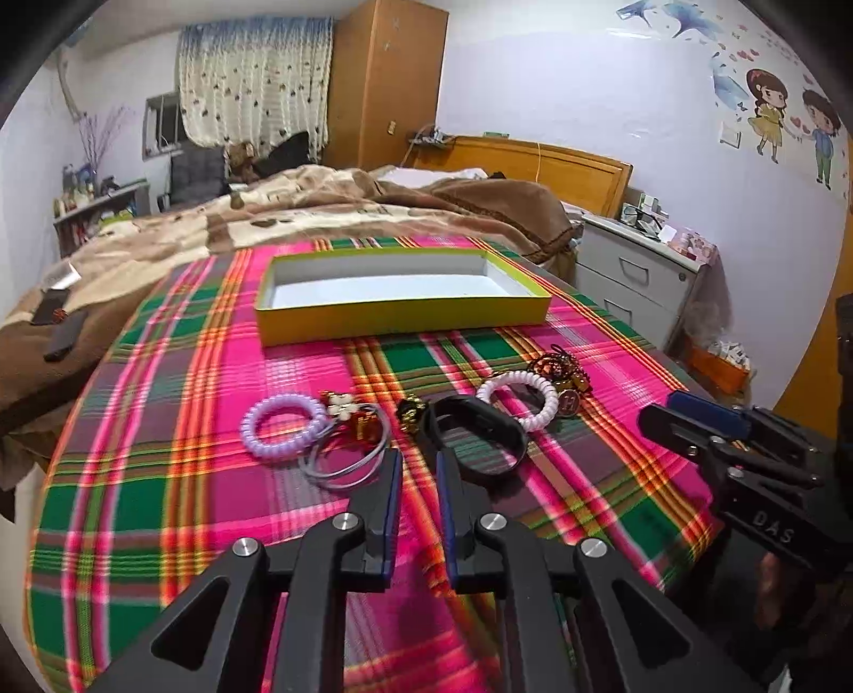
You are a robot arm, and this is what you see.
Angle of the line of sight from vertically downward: 58°
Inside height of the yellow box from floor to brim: 3.1 cm
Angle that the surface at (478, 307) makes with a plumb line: 2°
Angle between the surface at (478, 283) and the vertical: 89°
